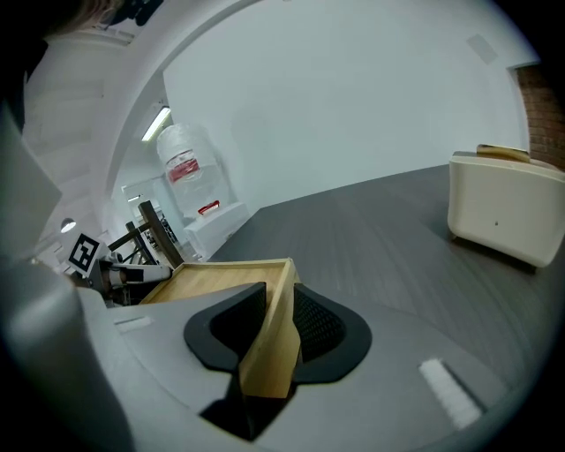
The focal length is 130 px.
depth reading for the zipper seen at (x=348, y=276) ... No zipper visible
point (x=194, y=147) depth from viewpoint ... 18.2 in
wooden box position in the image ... (x=221, y=278)
